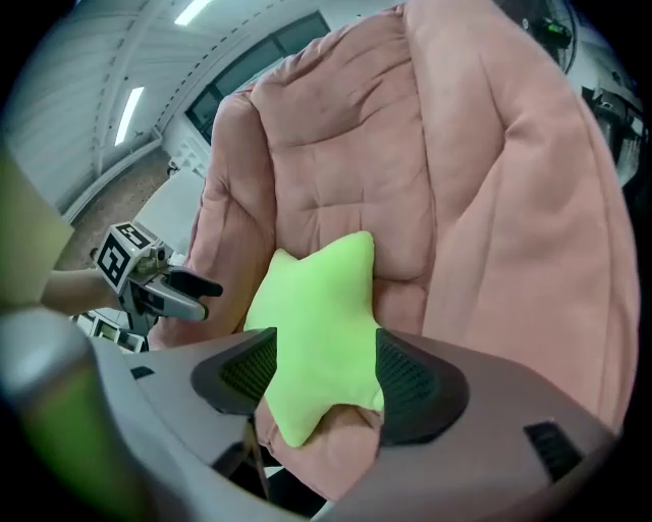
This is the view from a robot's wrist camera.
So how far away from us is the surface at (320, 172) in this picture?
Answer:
28.6 centimeters
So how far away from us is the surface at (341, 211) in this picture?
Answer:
29.3 centimeters
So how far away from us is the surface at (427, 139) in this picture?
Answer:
14.4 centimeters
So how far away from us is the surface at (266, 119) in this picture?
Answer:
26.6 centimeters
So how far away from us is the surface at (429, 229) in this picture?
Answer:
19.0 centimeters
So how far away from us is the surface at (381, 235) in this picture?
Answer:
24.4 centimeters
